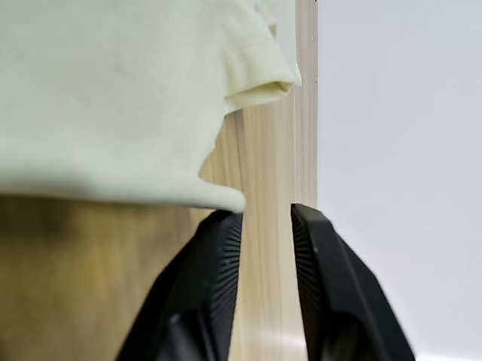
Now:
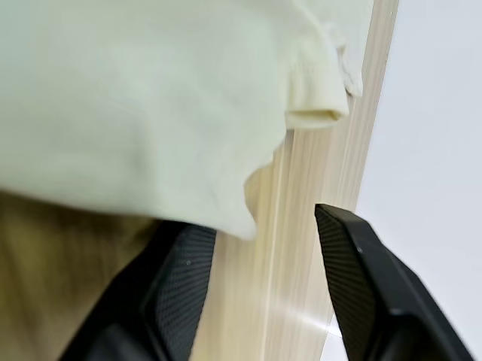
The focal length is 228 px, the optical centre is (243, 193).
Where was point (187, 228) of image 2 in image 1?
on the gripper
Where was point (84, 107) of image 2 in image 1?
out of view
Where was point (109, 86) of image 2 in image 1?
out of view
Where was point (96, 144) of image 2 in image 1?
out of view
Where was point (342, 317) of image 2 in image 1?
on the gripper
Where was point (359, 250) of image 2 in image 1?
on the gripper
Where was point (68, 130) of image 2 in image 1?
out of view
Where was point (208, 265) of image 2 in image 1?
on the gripper
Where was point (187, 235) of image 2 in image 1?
on the gripper
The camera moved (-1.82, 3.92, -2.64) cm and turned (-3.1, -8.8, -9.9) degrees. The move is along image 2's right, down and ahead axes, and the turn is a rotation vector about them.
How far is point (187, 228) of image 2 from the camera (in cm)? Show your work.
In image 1: it moves with the camera, so can't triangulate
Estimated depth ≈ 7.2 cm
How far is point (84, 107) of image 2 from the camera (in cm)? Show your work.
In image 1: out of view, so can't triangulate
Estimated depth ≈ 6.2 cm
